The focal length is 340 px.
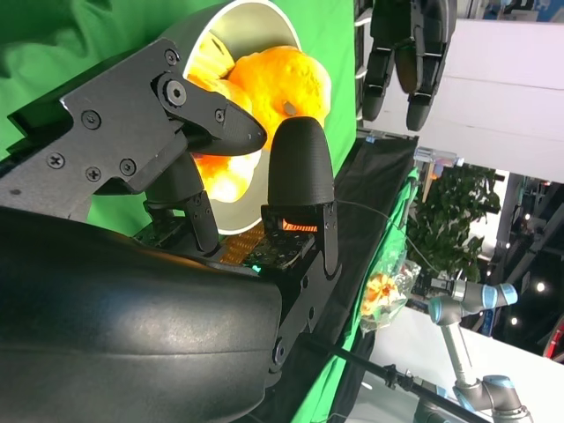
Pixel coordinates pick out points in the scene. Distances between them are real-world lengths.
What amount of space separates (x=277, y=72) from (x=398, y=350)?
174.6cm

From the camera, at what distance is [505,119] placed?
217.7cm

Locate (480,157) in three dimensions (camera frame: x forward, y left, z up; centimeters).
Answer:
(247.7, -141.8, 39.0)

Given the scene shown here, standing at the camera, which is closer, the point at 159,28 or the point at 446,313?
the point at 159,28

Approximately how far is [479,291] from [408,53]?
104.3cm

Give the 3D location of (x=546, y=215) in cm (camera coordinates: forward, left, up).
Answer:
(507.5, -390.8, -7.1)

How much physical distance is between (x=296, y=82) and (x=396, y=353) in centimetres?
172.5

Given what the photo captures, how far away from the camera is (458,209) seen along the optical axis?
4.101m

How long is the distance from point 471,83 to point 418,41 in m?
2.145

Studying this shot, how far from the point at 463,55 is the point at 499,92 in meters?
0.323

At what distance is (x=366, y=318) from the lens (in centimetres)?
107.3

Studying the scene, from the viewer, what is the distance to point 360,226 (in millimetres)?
1135

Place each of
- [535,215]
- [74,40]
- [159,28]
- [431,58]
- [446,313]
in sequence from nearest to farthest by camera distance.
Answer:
[74,40] → [159,28] → [431,58] → [446,313] → [535,215]

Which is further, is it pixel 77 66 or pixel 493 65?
pixel 493 65

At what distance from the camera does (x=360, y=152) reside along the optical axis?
1.270 m

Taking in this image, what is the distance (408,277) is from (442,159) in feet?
1.582

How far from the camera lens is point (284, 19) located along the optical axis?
315 millimetres

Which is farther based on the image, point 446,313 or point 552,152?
point 552,152

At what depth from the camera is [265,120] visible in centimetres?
34.0

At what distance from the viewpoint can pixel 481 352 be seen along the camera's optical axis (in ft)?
5.525

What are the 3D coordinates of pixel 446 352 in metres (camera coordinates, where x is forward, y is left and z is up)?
(1.688, -0.797, -0.703)

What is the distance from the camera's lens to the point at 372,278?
107.7 centimetres

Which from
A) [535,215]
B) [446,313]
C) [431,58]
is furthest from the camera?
[535,215]
